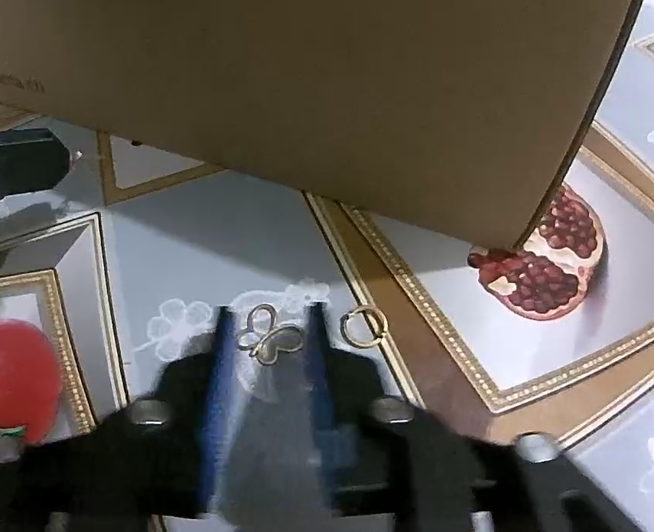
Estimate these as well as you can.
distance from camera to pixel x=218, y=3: 10 centimeters
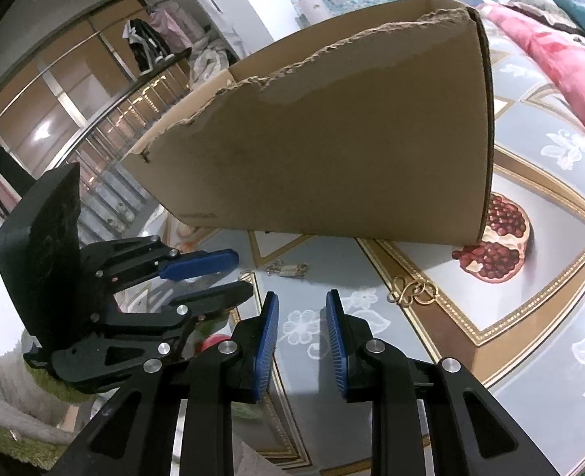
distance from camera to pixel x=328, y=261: 15 centimeters
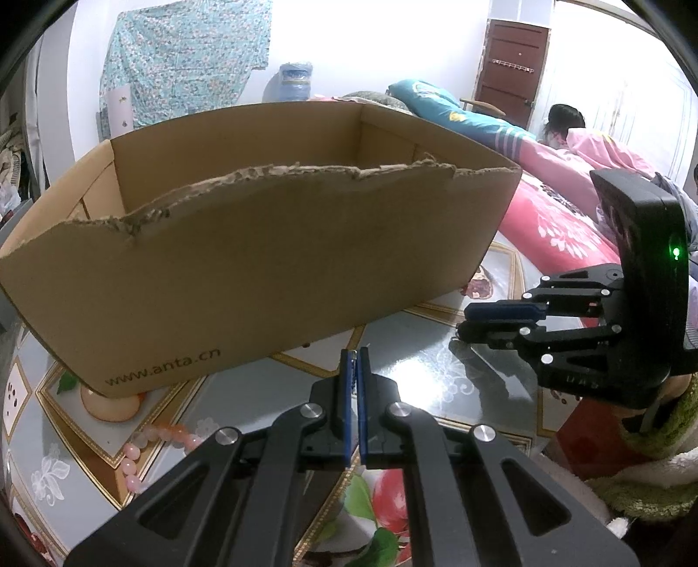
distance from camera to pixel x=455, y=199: 13 centimeters
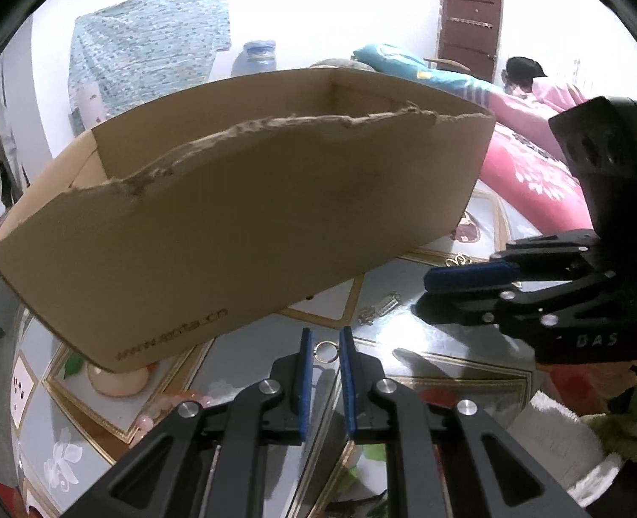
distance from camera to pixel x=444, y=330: 14 centimeters
